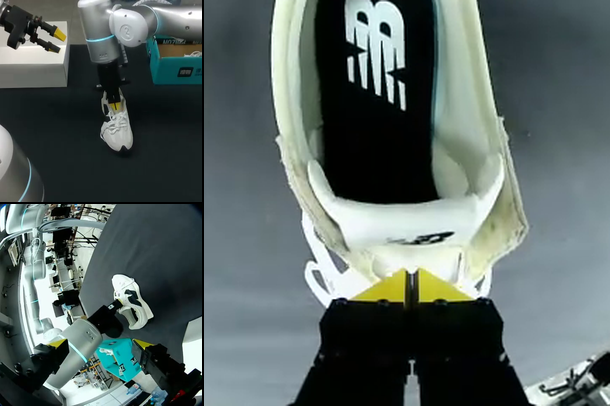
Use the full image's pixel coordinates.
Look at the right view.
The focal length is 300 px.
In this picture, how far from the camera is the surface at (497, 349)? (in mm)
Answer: It's 71 millimeters away.
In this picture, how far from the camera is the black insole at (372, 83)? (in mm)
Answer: It's 135 millimeters away.
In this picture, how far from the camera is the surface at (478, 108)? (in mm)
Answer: It's 96 millimeters away.
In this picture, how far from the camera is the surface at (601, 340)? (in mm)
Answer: It's 451 millimeters away.
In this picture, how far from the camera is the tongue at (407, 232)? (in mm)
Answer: It's 102 millimeters away.
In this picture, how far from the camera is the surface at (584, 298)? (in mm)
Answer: It's 336 millimeters away.
